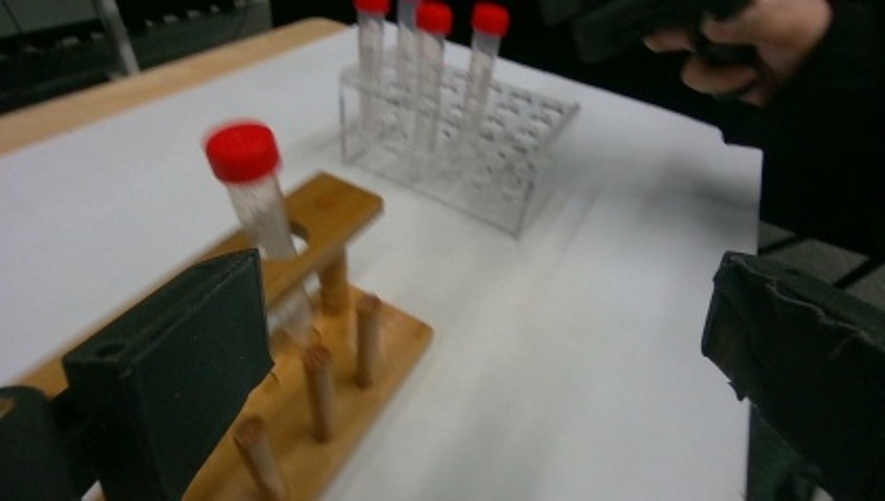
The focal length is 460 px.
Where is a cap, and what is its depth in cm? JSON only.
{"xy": [241, 145], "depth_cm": 13.4}
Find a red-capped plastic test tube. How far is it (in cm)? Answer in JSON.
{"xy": [428, 63], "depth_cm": 28.3}
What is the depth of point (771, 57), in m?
0.282
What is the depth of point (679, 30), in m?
0.270
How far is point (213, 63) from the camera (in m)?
0.511
